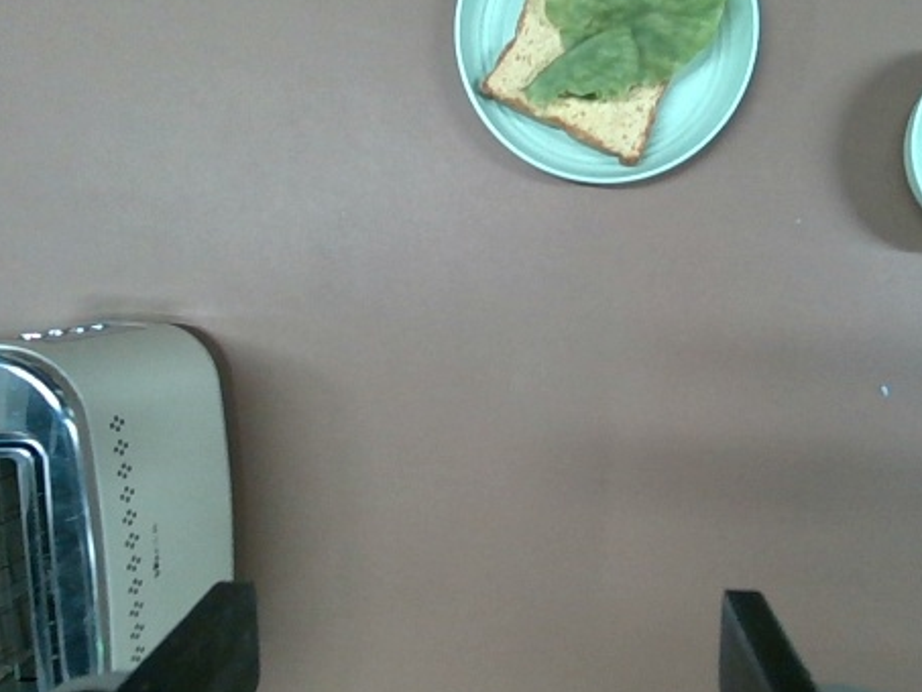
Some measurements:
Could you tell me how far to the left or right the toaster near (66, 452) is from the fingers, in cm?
23.0 cm left

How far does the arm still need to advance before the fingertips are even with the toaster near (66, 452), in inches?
approximately 9.1 in

